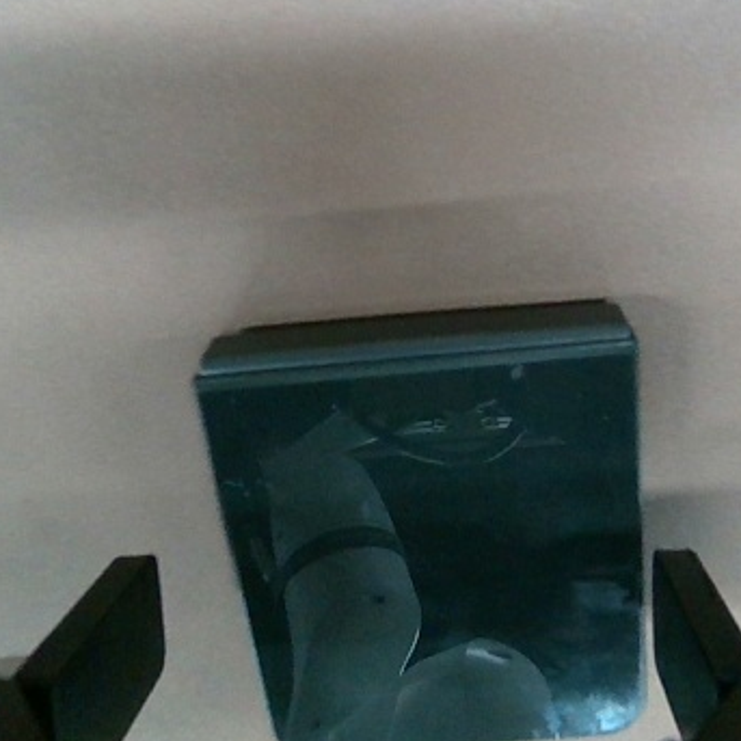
[request] For a student exercise: find the displacement, in the gripper frame, from the fingertips to the point at (x=426, y=543). Give it in millimeters. No need to be exact.
[reply] 4 to the right / 14 up / 18 back
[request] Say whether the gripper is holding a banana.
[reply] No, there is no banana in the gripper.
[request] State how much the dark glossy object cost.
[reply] Can't tell from the photo.
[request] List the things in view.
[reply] A dark glossy box-like object, two black gripper fingers, a pale surface.
